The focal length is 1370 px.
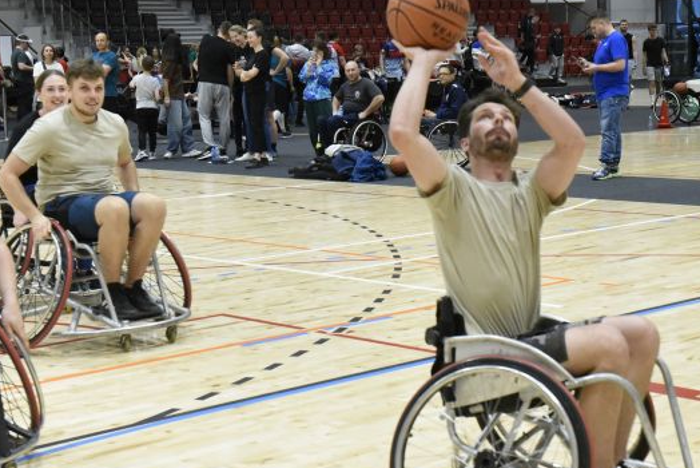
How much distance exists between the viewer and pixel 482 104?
11.2ft

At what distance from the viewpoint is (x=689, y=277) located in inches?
272

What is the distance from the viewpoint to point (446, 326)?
3328 millimetres

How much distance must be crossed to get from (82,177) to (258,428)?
202 cm

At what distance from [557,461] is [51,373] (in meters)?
2.31

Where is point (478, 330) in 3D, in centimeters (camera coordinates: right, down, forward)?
(31, 24, 334)

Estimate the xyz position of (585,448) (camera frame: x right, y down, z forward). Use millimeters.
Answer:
(506, 461, 2933)

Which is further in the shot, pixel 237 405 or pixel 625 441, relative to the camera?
pixel 237 405

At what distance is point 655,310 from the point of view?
606 centimetres

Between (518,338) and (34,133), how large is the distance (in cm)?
321

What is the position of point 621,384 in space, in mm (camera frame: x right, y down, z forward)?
(609, 337, 3056)

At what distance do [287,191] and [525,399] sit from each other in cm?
893

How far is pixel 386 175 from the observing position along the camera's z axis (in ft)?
42.4

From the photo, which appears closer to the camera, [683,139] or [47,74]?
[47,74]

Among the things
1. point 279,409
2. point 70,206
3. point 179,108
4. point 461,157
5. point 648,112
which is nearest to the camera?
point 279,409

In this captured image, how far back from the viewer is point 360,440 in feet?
13.9

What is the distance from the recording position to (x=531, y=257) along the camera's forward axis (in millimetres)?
3369

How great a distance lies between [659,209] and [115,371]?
5478 mm

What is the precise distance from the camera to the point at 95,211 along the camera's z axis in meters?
5.75

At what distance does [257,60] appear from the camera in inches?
546

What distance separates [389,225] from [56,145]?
12.5 ft

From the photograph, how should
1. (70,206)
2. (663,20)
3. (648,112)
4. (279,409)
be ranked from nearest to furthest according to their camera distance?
(279,409), (70,206), (648,112), (663,20)

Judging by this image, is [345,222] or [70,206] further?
[345,222]
